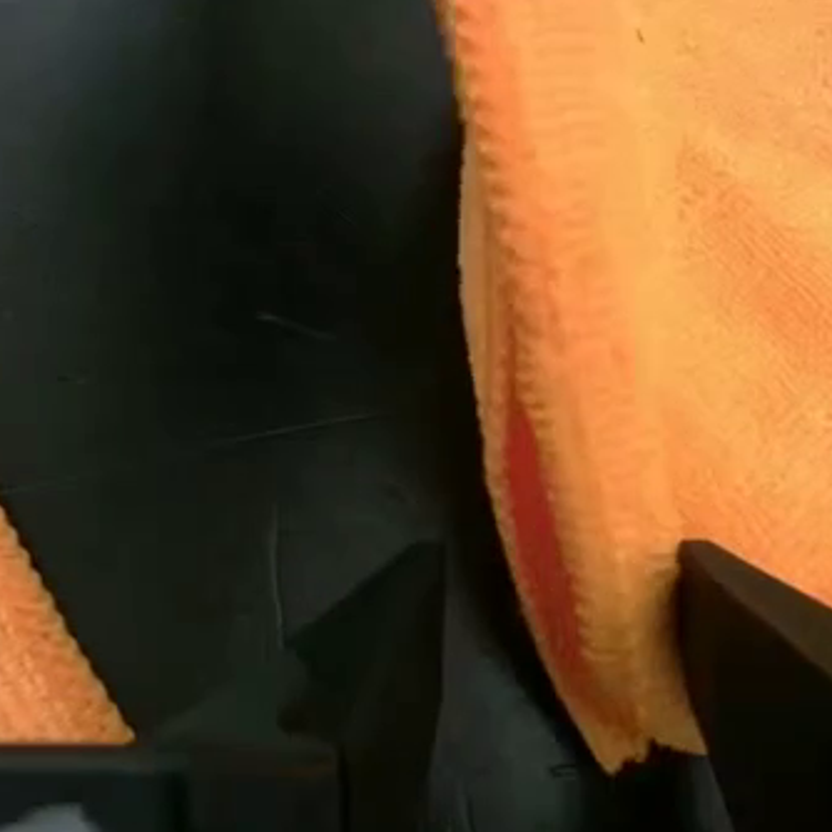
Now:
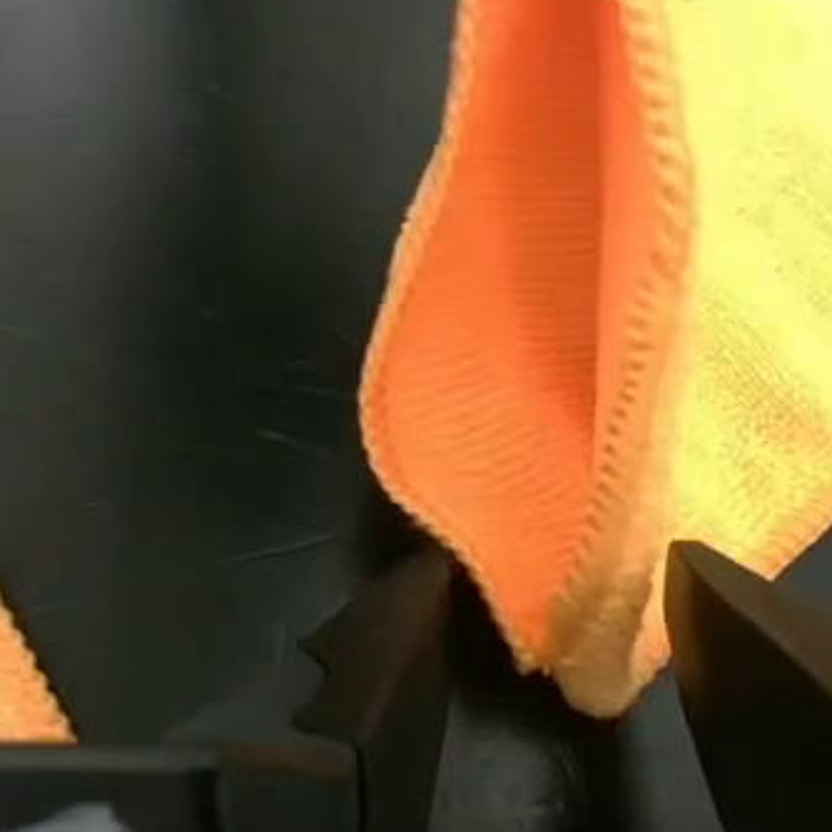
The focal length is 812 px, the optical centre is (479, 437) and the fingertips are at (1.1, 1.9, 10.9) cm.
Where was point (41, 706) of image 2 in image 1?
[24, 582]
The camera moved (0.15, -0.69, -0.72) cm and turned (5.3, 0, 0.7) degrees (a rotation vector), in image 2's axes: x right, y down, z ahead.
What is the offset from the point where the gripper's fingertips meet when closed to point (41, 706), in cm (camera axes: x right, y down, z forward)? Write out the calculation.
In image 1: (24, 582)
Lens distortion: small
With the camera's turn undone = (24, 582) rotated by (-5.3, 0, -0.7) degrees = (17, 667)
Parallax in y = 667 - 706 = -39 px
Pixels from centre = 667 - 437 = 230 px
Depth = (focal length * move down - pixels from centre * move ahead) / parallax = (812 * (-0.69) - 230 * (-0.72)) / (-39) = (-560.28 - (-165.6)) / (-39) = -394.68 / (-39) = 10.1 cm
Right of the camera = (x - centre x) * depth / focal length = (41 - 479) * 10.1 / 812 = -5.4 cm
Down from the camera = (y - centre y) * depth / focal length = (706 - 437) * 10.1 / 812 = 3.3 cm
From the fingertips = (right, down, depth) - fingertips = (-5.4, 3.3, 10.1) - (1.1, 1.9, 10.9) = (-6.5, 1.4, -0.8) cm
Between the fingers? no
